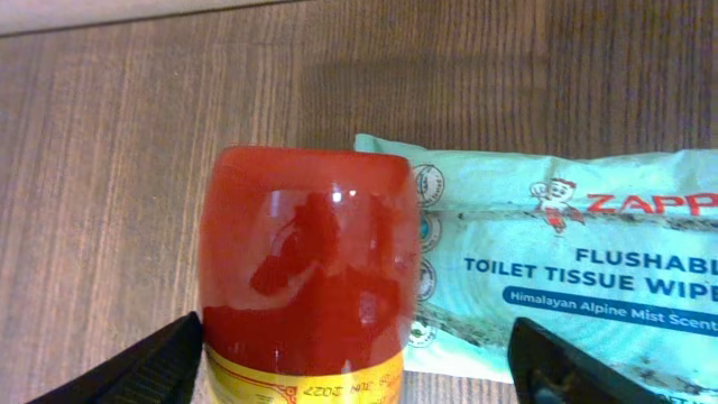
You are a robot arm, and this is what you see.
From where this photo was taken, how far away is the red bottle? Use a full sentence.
The z-distance from the camera to the red bottle is 0.080 m.
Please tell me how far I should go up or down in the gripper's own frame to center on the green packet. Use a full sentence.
In the gripper's frame, the green packet sits relative to its pointing line, up or down, at 0.010 m up.
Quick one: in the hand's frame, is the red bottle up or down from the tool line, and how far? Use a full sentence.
In end-effector coordinates, the vertical delta from the gripper's pointing axis to the red bottle is 0.030 m up.
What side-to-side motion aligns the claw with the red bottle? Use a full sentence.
The arm's lateral step to align the jaws with the red bottle is 0.010 m to the left.
